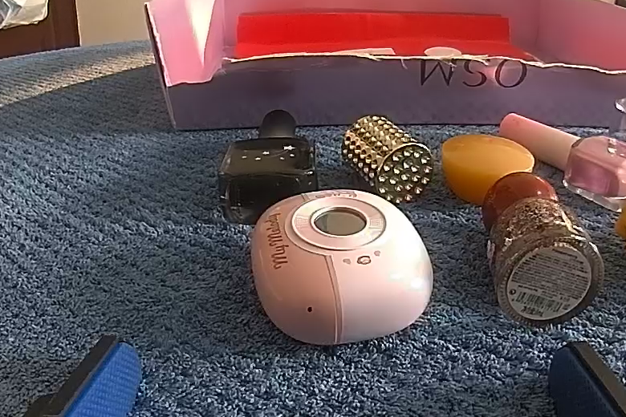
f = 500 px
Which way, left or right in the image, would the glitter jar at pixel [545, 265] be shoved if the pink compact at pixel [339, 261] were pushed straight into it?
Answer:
right
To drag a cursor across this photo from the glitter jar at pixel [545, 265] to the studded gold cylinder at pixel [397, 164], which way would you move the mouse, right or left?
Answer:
left
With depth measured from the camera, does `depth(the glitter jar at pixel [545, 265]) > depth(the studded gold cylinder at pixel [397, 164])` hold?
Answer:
no
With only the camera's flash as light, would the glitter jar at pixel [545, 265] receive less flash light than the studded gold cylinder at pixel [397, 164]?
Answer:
no
